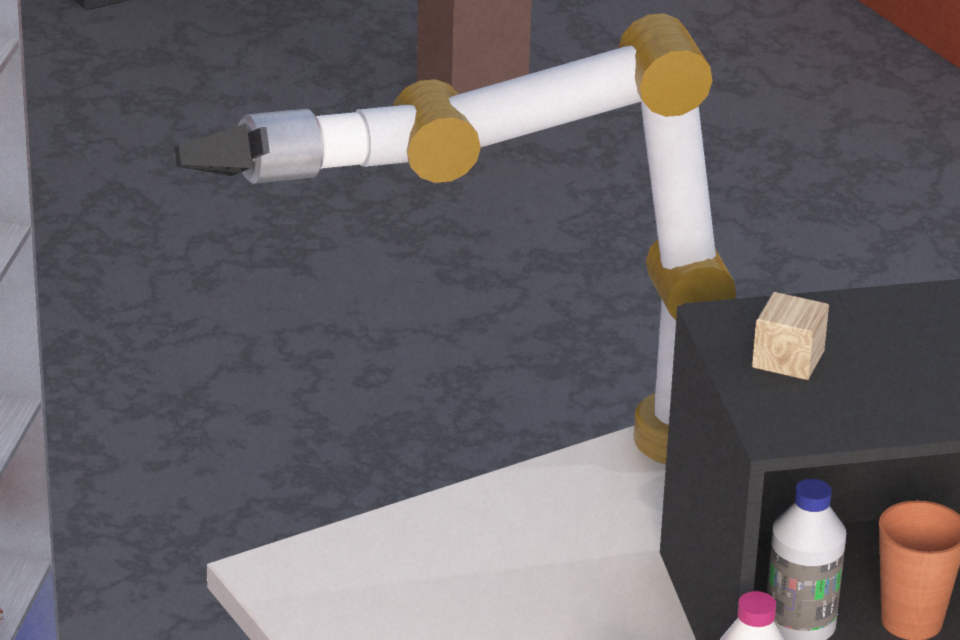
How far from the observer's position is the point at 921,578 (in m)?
2.628

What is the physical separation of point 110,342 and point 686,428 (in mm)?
1761

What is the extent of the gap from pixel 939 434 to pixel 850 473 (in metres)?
0.295

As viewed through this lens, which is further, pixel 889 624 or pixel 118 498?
pixel 118 498

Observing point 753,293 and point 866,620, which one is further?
point 753,293

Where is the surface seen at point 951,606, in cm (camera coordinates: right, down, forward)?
(41.3, 25.1, 271.6)

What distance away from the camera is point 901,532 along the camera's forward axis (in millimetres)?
2681

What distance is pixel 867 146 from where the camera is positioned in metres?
4.793

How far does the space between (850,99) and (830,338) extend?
2.355 meters

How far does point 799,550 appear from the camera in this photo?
261.3cm

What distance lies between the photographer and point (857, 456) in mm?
2477

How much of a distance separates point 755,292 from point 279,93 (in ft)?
2.968

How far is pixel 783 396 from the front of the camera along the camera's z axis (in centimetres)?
253.6

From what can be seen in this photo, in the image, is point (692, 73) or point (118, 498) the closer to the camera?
point (692, 73)

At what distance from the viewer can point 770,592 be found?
266.1cm

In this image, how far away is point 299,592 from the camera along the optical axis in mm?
2728

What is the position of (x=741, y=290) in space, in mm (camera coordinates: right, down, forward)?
(374, -42, 4430)
